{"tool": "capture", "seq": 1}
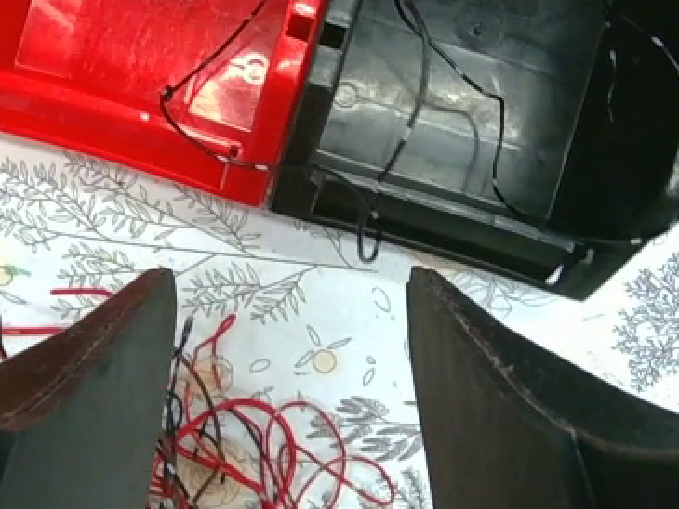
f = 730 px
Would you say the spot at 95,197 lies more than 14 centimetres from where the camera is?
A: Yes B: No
A
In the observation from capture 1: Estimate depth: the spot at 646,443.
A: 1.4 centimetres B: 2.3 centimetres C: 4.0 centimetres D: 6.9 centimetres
D
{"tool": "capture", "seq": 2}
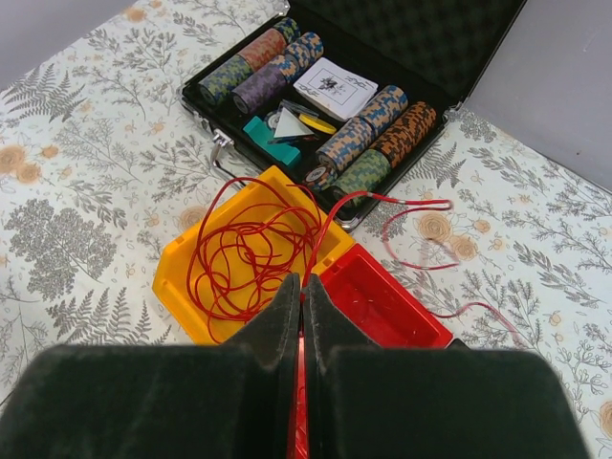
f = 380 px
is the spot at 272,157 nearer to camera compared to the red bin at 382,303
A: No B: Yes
A
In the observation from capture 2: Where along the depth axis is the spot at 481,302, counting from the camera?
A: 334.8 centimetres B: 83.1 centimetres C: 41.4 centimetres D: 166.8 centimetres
C
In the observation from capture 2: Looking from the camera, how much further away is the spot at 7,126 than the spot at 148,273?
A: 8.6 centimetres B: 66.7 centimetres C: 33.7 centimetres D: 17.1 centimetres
A
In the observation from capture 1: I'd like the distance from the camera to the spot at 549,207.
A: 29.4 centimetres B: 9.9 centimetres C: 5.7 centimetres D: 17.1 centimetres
A
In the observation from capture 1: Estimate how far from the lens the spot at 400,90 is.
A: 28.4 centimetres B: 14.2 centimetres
A
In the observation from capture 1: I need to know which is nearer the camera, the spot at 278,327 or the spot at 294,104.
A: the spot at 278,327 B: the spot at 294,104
B
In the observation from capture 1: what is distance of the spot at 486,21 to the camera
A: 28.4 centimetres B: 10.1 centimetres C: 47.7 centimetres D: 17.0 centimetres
A
